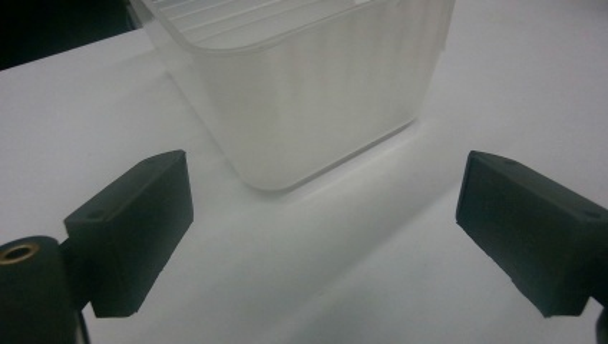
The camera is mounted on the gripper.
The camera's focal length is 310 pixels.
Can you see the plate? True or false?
False
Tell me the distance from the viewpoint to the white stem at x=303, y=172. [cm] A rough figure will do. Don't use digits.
Not in the image
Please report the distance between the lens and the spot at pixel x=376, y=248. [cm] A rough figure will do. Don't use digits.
Fifteen centimetres
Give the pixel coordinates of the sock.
Not in this picture
